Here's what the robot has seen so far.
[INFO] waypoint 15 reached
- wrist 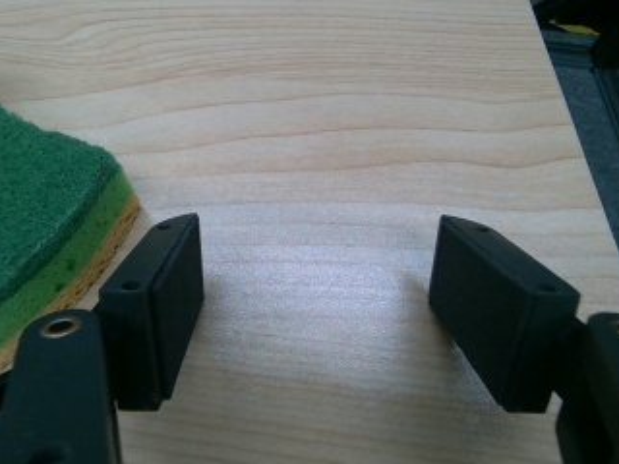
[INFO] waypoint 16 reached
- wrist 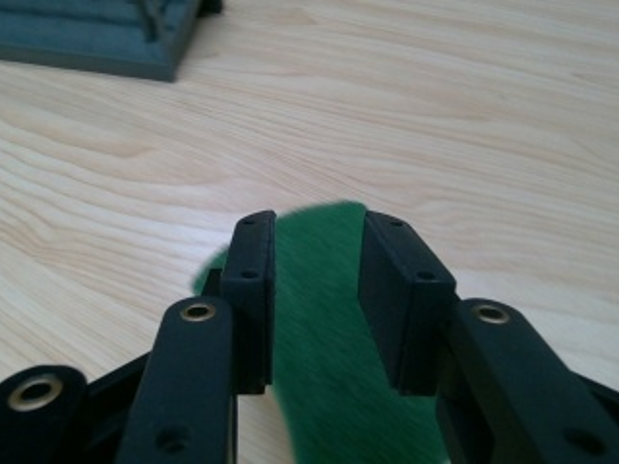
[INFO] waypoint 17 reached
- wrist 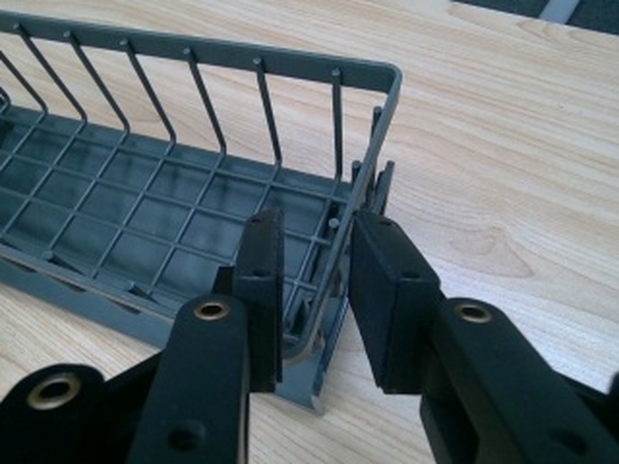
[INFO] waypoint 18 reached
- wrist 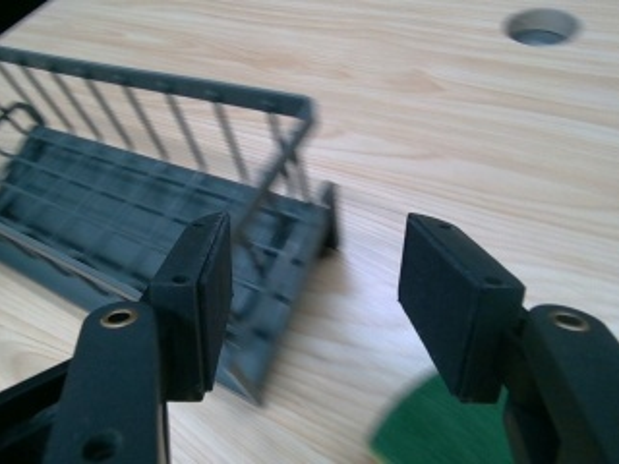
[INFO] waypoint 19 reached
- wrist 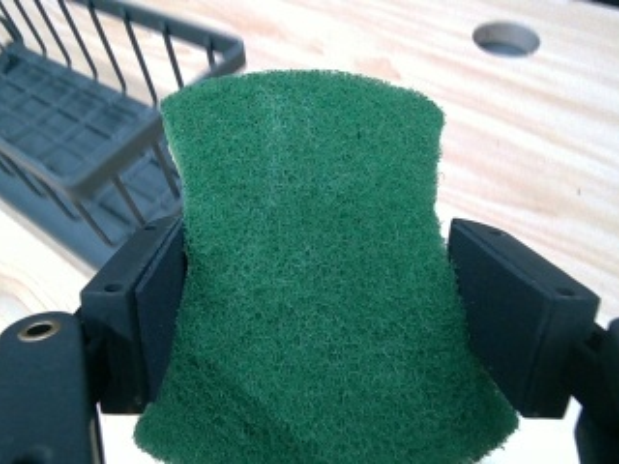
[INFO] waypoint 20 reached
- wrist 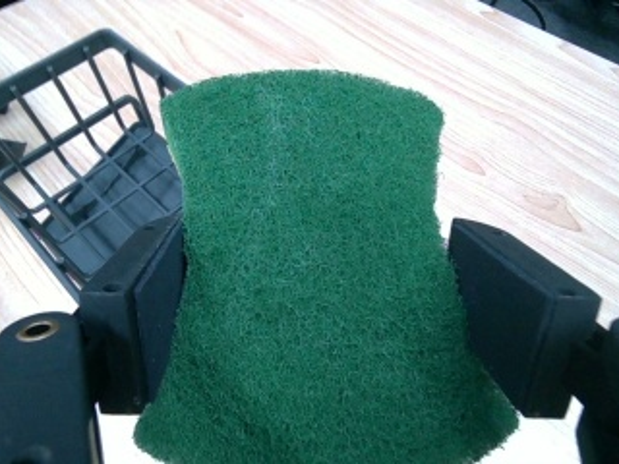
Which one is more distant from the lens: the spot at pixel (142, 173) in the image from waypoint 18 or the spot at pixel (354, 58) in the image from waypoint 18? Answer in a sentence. That's the spot at pixel (354, 58) in the image from waypoint 18.
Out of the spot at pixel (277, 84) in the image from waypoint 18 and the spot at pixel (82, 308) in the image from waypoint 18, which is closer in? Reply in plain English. The spot at pixel (82, 308) in the image from waypoint 18, it seems.
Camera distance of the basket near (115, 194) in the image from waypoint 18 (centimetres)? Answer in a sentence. It's roughly 24.3 centimeters from the lens.
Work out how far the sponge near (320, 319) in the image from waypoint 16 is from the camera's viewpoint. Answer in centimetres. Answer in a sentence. The depth is 14.1 centimeters.
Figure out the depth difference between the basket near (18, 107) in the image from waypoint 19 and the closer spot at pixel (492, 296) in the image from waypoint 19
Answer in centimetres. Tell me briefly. Approximately 19.8 centimeters.
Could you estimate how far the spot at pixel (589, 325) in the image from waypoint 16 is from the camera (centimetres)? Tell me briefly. Roughly 17.1 centimeters from the viewpoint.
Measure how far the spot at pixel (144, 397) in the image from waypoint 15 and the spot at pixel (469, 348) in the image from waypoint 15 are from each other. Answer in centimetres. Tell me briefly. Around 6.0 centimeters, point to point.
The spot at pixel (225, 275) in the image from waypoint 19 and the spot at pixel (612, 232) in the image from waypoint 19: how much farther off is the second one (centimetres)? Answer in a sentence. The gap is 15.1 centimeters.
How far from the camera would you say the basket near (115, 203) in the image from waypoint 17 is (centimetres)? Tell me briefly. Close to 20.3 centimeters.
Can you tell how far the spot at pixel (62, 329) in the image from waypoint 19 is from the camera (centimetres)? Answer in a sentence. I'd say 6.2 centimeters.
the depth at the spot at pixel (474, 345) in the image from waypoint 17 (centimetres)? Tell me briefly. Roughly 6.4 centimeters.
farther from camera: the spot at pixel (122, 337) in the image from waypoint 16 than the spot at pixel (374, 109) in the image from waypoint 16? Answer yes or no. No
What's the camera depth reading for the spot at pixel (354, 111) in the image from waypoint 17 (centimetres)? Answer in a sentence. It's roughly 25.3 centimeters from the lens.
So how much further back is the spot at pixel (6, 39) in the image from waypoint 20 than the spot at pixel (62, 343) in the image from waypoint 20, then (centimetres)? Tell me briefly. 30.5 centimeters, approximately.
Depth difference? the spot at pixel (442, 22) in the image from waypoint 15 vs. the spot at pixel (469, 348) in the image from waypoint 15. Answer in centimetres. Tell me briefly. About 8.3 centimeters.
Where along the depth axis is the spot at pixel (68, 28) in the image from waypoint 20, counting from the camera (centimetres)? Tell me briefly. Looks like 37.3 centimeters.
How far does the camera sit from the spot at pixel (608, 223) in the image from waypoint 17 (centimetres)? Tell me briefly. Somewhere near 20.8 centimeters.
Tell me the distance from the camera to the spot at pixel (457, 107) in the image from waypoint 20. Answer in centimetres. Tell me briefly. 32.7 centimeters from the camera.
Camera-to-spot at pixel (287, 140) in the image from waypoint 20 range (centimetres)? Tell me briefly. Looks like 8.6 centimeters.
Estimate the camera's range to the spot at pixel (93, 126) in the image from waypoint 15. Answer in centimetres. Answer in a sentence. The depth is 13.2 centimeters.
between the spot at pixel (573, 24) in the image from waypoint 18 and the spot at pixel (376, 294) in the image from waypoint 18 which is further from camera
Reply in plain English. Probably the spot at pixel (573, 24) in the image from waypoint 18.
